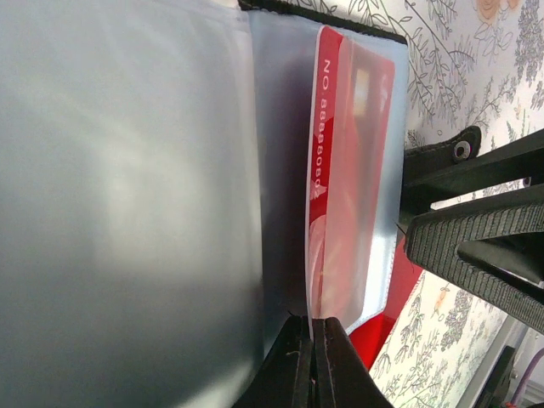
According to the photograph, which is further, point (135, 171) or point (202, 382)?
point (202, 382)

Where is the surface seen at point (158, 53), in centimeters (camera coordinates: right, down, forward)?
(-2.1, -2.8, 7.1)

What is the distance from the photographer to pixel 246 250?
0.095m

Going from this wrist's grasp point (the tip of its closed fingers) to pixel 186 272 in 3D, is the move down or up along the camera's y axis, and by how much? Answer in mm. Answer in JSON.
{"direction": "up", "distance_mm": 19}

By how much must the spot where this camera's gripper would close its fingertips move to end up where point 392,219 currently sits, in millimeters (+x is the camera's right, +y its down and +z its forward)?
(32, -29, 33)

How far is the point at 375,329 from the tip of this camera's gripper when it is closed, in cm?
6.9

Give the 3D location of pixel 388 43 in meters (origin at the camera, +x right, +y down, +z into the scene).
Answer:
(0.036, -0.050, 0.111)

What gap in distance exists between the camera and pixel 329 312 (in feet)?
0.338

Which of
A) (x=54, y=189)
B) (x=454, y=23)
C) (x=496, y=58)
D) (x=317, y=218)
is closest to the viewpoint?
(x=54, y=189)

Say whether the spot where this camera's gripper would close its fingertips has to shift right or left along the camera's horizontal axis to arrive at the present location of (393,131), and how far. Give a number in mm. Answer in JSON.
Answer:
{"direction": "right", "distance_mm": 28}

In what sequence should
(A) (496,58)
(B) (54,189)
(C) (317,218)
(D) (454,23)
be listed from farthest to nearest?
(A) (496,58), (D) (454,23), (C) (317,218), (B) (54,189)

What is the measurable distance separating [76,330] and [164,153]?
3.7 cm

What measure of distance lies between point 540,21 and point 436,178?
208 mm

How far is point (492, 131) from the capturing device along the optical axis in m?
0.218

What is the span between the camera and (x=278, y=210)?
0.099m

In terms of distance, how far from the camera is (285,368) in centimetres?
6.6

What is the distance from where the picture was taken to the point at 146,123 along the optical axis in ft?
0.238

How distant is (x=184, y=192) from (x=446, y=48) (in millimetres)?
135

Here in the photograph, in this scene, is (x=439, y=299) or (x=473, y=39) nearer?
(x=473, y=39)

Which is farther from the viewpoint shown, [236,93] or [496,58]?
[496,58]

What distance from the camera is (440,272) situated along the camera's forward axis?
113 mm

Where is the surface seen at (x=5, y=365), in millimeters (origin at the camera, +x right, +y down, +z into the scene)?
(-44, 27, 65)

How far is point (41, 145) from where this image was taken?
6.2 cm

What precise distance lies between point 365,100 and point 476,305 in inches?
9.85

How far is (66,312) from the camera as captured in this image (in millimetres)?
70

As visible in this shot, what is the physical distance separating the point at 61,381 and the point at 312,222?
59mm
